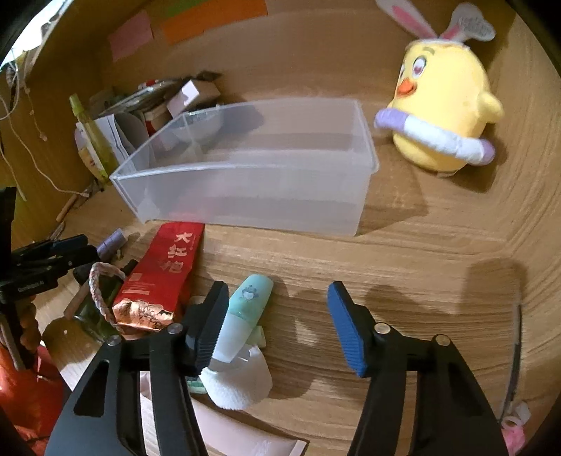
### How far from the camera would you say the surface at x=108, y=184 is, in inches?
About 13.6 in

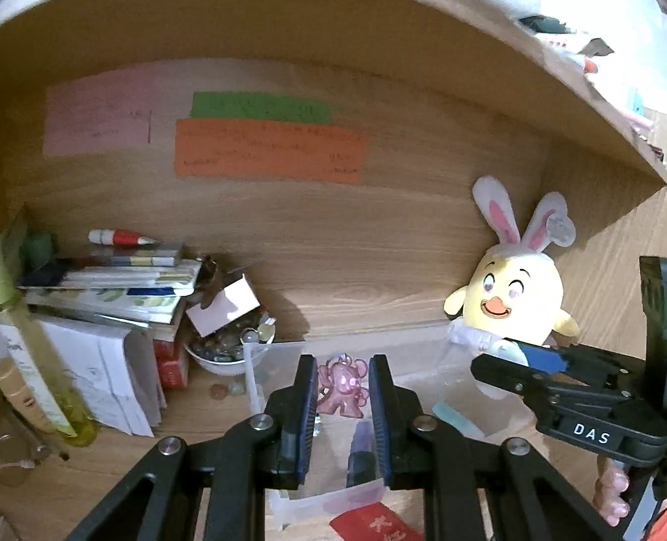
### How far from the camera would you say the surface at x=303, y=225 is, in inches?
About 14.0 in

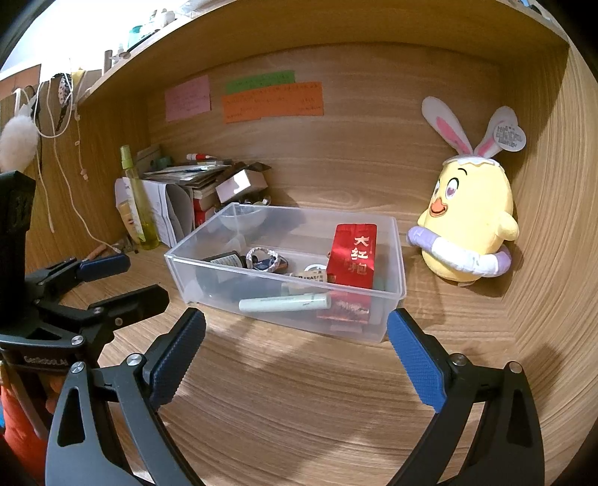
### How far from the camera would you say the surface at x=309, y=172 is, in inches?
About 16.2 in

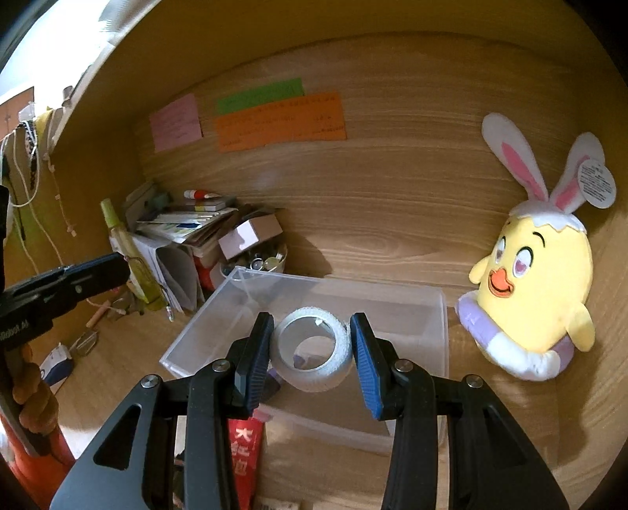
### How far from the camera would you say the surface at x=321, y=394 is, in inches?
About 9.1 in

